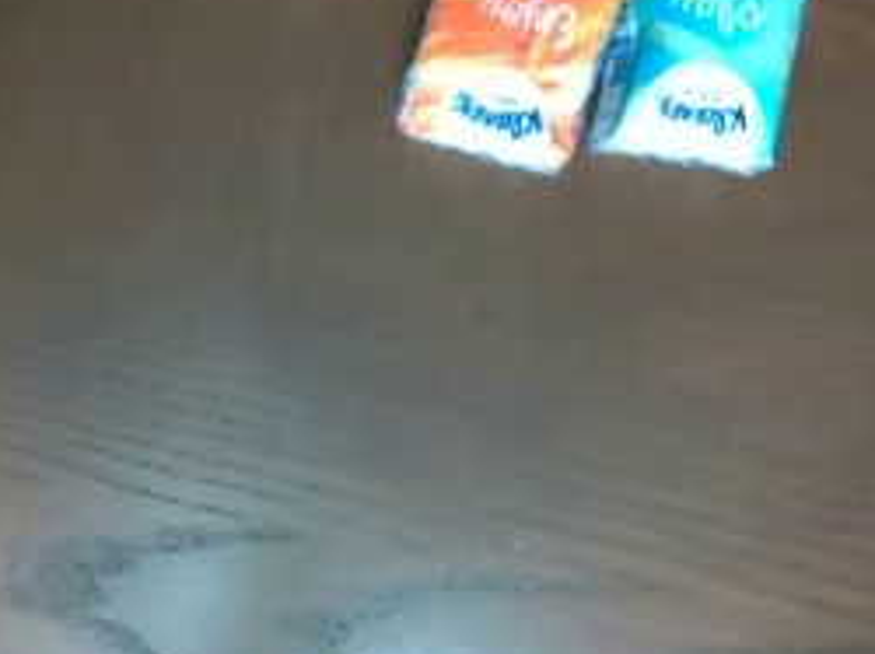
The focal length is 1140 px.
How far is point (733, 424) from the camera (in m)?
0.380
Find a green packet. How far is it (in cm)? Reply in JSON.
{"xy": [705, 43], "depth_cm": 32.8}
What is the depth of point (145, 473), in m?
0.392
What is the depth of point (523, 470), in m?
0.386
